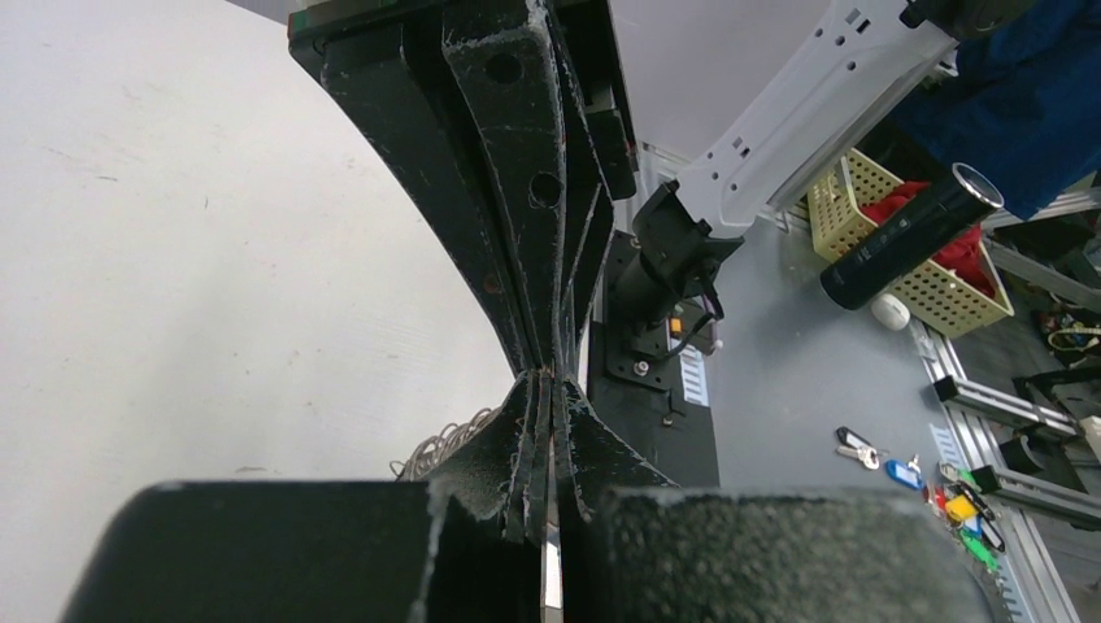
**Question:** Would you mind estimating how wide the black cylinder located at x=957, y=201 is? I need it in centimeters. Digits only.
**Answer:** 6.6

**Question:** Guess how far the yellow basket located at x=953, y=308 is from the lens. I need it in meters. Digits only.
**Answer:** 0.805

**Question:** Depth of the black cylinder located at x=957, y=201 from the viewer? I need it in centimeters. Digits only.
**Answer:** 62.8

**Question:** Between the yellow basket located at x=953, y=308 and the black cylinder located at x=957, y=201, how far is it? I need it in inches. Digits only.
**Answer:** 9.6

